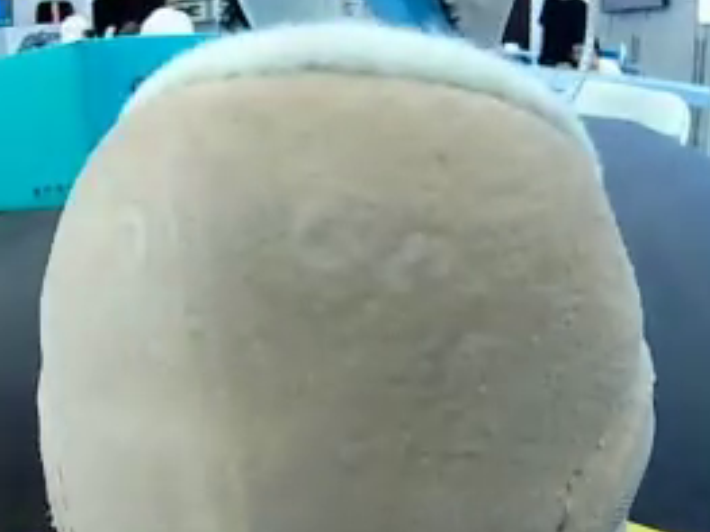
**Please tell me the depth of the surface at column 22, row 384 as seen from the camera.**
0.206 metres

**Tell me if the surface at column 157, row 471 is beyond 0.021 metres from the camera. Reply YES or NO.**
YES

**What's the distance to the surface at column 638, row 112 from the camera position?**
1.530 metres

